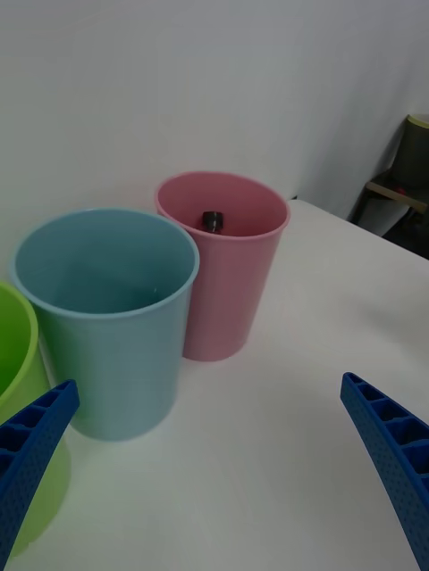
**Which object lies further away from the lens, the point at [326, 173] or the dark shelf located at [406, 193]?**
the dark shelf located at [406, 193]

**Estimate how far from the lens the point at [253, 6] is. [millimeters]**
roughly 513 millimetres

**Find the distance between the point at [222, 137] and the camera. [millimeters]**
roughly 611 millimetres

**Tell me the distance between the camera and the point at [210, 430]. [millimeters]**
roughly 449 millimetres

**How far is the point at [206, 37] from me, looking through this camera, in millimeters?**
roughly 481 millimetres

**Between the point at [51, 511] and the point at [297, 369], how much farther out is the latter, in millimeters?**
roughly 193 millimetres

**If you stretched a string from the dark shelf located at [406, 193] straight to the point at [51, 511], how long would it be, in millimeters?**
roughly 1449 millimetres

